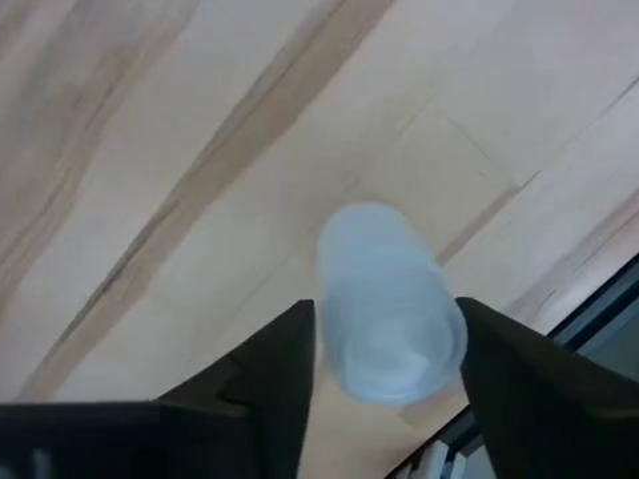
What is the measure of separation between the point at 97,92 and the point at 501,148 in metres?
0.127

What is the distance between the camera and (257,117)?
0.135 meters

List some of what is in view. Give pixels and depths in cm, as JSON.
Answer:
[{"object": "pale bottle", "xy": [389, 319], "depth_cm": 8.6}]

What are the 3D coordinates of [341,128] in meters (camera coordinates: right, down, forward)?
(0.007, -0.035, 0.136)

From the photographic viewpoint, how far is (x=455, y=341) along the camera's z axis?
8.7 cm

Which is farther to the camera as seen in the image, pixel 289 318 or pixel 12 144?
pixel 12 144

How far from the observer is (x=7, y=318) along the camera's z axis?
0.158 m

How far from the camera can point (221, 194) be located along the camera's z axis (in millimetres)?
144

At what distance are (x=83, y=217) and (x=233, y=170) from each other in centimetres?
5.2

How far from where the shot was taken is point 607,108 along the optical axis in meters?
0.136

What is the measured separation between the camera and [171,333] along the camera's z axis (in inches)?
6.41

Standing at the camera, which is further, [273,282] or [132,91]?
[273,282]

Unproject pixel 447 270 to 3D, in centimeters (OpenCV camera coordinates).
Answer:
(4.8, 1.2, 15.7)

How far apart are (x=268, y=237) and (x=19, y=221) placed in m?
0.080

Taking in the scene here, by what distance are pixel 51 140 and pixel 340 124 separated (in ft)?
0.289

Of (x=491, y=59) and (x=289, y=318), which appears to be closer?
(x=289, y=318)

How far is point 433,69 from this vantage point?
0.428ft

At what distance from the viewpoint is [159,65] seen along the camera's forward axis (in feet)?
0.420
